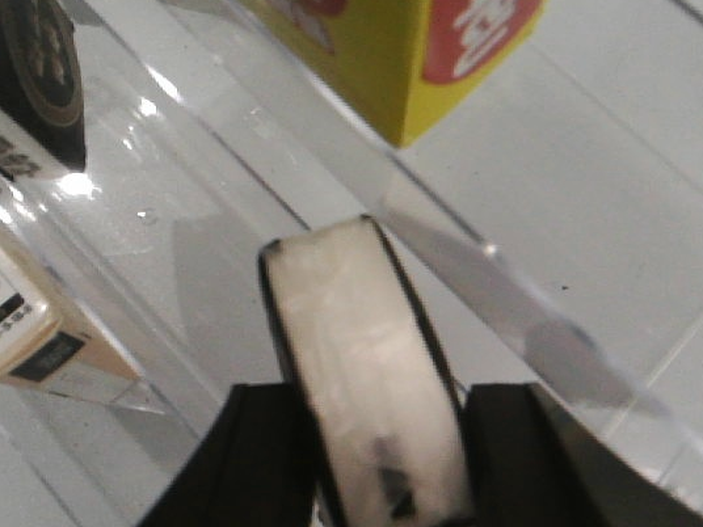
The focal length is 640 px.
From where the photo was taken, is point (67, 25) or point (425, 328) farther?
point (67, 25)

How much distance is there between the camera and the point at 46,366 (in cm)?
18.4

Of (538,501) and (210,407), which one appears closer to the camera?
(538,501)

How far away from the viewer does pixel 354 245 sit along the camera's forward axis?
0.117 metres

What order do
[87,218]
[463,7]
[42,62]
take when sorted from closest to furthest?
[463,7]
[42,62]
[87,218]

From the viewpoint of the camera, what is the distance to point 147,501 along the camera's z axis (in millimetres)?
243

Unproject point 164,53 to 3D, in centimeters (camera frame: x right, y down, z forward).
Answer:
(-8.3, -9.4, 29.3)

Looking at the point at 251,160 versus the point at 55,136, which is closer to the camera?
the point at 55,136

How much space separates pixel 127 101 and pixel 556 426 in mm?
247

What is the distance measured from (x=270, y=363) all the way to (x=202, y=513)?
174mm

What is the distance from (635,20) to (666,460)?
204 mm

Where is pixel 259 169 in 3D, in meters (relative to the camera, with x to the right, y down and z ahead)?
(-0.040, -0.040, 0.280)

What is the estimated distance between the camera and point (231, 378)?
0.255 meters

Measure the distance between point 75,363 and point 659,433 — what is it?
21.6 centimetres

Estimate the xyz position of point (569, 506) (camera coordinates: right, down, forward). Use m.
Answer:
(0.029, 0.032, 0.085)

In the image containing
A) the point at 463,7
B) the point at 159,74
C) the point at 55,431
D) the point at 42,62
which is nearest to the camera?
the point at 463,7

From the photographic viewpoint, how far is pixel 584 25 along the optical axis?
308mm

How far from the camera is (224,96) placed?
0.946ft

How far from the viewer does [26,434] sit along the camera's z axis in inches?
9.76

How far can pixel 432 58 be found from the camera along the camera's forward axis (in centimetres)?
11.2

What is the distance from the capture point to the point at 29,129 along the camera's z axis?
0.562 feet

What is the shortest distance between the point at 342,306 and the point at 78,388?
5.47 inches

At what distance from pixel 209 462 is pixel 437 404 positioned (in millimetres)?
37
